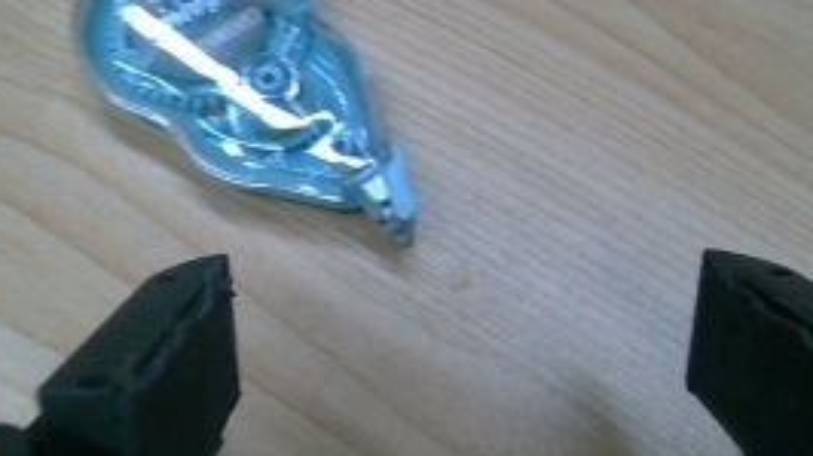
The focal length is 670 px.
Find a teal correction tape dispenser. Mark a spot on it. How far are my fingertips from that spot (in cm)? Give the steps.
Where the fingertips would meet: pixel (461, 283), depth: about 11.2 cm
Teal correction tape dispenser: pixel (212, 53), depth: about 13.3 cm
Ahead = object depth - fingertip depth = 13.3 - 11.2 = 2.1 cm
Right of the fingertips: about -4.8 cm
Down from the fingertips: about -4.5 cm
Total distance = sqrt(ahead^2 + right^2 + down^2) = sqrt(2.1^2 + (-4.8)^2 + (-4.5)^2) = 6.9 cm
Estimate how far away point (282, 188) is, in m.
0.13
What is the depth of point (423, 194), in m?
0.14
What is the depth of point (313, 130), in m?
0.13
